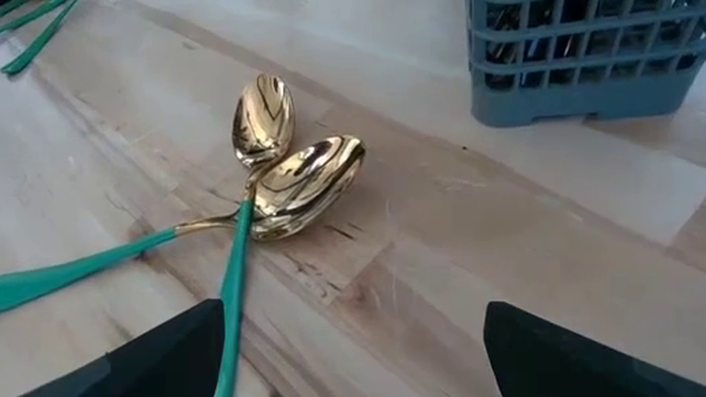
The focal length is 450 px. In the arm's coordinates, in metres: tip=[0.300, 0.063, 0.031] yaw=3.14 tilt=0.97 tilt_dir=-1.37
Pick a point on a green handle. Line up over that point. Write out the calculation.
Green handle: at (15, 288)
Where the gripper would land: (391, 378)
Error right in the image ~ -0.179 m
Error up in the image ~ 0.057 m
Image right, in the arm's axes = (cos(yaw), sin(yaw)) = (cos(3.14), sin(3.14)) = (-1.000, 0.002)
Image up, in the arm's axes = (-sin(yaw), cos(yaw)) = (-0.002, -1.000)
Move = error right * image right + error up * image up = -0.179 * (-1.000, 0.002) + 0.057 * (-0.002, -1.000) = (0.179, -0.057) m
Goal = tip + move = (0.300, 0.063) + (0.179, -0.057) = (0.479, 0.006) m
Length of the move = sqrt(0.179**2 + (-0.057)**2) = 0.188 m
Lined up to begin with (within 0.02 m)? 0.188 >= 0.02, so no
